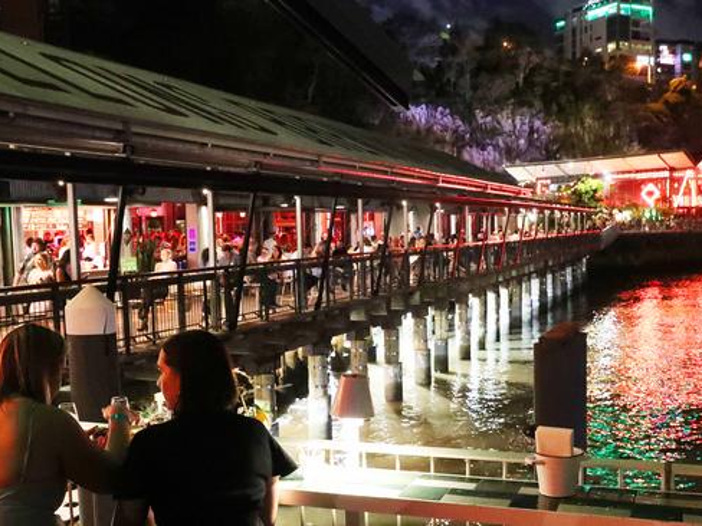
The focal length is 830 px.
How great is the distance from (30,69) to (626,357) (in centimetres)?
2088

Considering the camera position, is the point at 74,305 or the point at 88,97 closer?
the point at 74,305

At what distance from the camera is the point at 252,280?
15.6 meters

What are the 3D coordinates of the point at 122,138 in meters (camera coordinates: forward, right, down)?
(13.70, -3.72, -2.03)

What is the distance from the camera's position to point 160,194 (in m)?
19.2

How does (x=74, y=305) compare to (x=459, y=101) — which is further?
(x=459, y=101)

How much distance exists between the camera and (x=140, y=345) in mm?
11888

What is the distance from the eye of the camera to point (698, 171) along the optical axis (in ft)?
252

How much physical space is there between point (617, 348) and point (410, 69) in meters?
44.0

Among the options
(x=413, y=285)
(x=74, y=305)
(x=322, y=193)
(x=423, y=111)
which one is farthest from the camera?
(x=423, y=111)

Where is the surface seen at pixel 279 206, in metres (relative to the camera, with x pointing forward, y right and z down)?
(25.58, -2.18, -1.74)

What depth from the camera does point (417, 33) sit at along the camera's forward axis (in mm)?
78931

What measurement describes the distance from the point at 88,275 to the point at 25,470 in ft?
48.6

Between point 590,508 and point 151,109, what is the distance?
12.2 metres

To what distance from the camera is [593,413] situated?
19787 millimetres

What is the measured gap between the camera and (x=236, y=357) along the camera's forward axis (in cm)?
1377

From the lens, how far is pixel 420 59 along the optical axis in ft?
256

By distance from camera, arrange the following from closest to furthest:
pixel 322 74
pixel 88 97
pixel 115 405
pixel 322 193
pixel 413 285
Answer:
1. pixel 115 405
2. pixel 322 193
3. pixel 88 97
4. pixel 413 285
5. pixel 322 74

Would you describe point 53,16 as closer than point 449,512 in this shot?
No

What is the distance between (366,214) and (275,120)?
16.0 m

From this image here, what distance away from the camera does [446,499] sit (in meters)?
4.30

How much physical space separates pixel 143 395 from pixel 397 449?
7050 millimetres

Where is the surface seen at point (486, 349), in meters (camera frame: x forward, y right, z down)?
(29.69, 4.87, 3.12)
